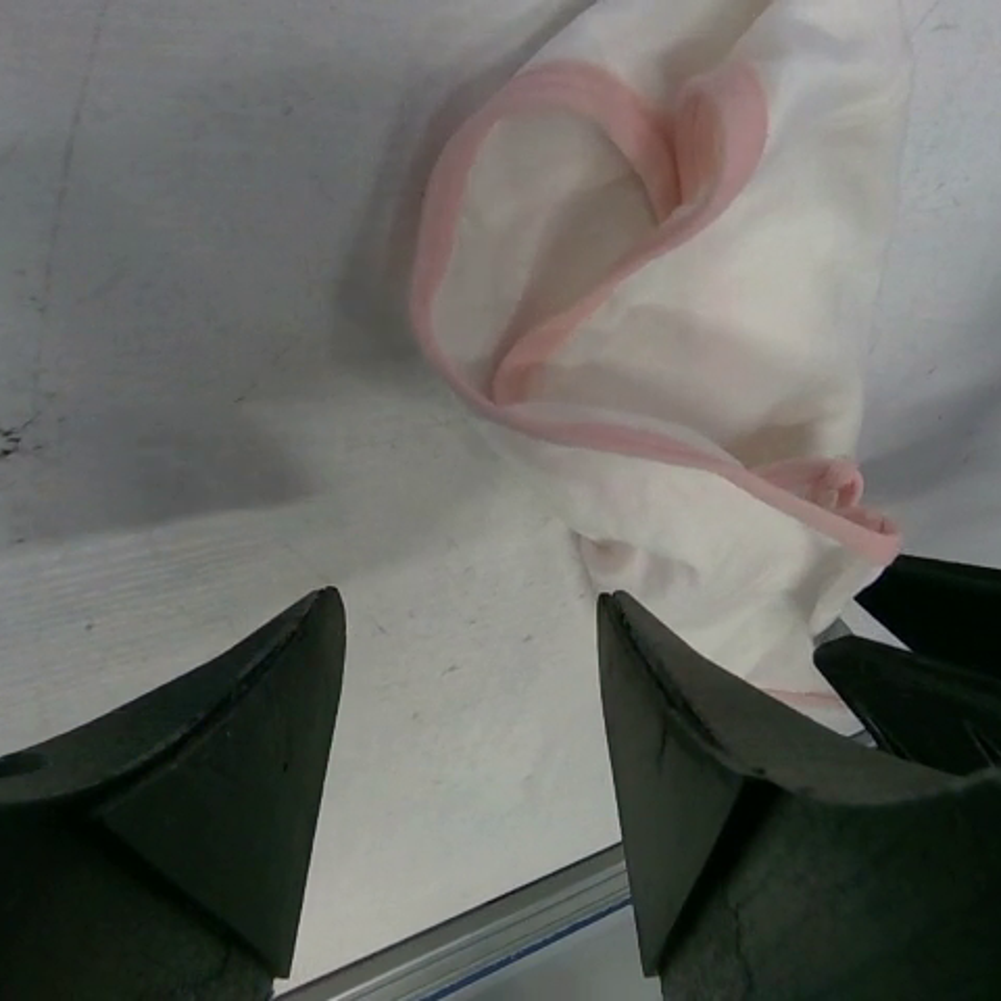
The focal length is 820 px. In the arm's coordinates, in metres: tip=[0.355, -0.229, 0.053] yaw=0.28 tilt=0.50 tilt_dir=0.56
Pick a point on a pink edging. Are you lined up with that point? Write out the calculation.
Pink edging: at (724, 109)
Spot straight below the gripper: (395, 482)
Gap right in the image ≈ 0.049 m
Gap up in the image ≈ 0.075 m
Image right, in the arm's axes = (cos(yaw), sin(yaw)) = (cos(0.28), sin(0.28)) = (0.961, 0.276)
Image up, in the arm's axes = (-sin(yaw), cos(yaw)) = (-0.276, 0.961)
Move = gap right × image right + gap up × image up = 0.049 × (0.961, 0.276) + 0.075 × (-0.276, 0.961) = (0.026, 0.086) m
Target = tip + move = (0.355, -0.229) + (0.026, 0.086) = (0.381, -0.143) m
Length of the move = √(0.026² + 0.086²) = 0.090 m
Lined up (within 0.02 m)? 0.090 ≥ 0.02, so no
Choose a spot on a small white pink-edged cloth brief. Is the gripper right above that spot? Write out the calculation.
Small white pink-edged cloth brief: at (660, 217)
Spot straight below the gripper: (395, 482)
Gap right in the image ≈ 0.050 m
Gap up in the image ≈ 0.052 m
Image right, in the arm's axes = (cos(yaw), sin(yaw)) = (cos(0.28), sin(0.28)) = (0.961, 0.276)
Image up, in the arm's axes = (-sin(yaw), cos(yaw)) = (-0.276, 0.961)
Move = gap right × image right + gap up × image up = 0.050 × (0.961, 0.276) + 0.052 × (-0.276, 0.961) = (0.034, 0.064) m
Target = tip + move = (0.355, -0.229) + (0.034, 0.064) = (0.389, -0.165) m
Length of the move = √(0.034² + 0.064²) = 0.072 m
Lined up (within 0.02 m)? 0.072 ≥ 0.02, so no
